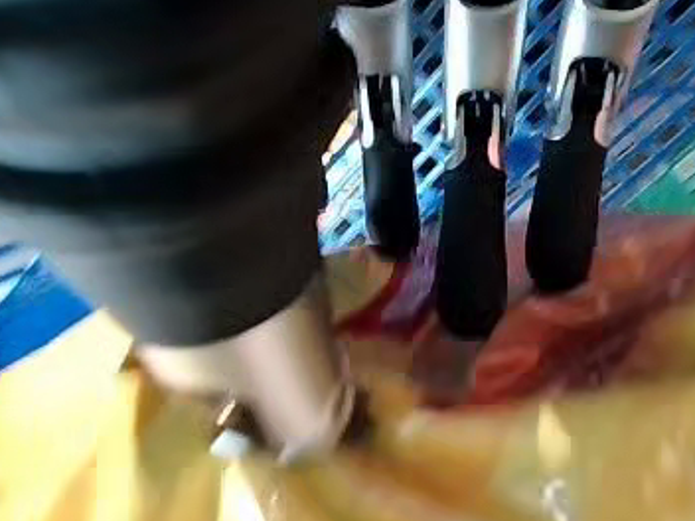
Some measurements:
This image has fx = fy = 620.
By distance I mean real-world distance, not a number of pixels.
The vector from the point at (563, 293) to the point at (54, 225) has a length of 102 mm.
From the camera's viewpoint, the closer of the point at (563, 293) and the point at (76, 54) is the point at (76, 54).
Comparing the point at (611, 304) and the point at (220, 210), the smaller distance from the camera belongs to the point at (220, 210).
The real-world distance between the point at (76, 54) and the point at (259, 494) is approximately 78 mm.
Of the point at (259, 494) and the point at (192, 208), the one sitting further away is the point at (259, 494).
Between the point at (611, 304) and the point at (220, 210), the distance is 90 mm.
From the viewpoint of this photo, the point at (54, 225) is 74 mm away.
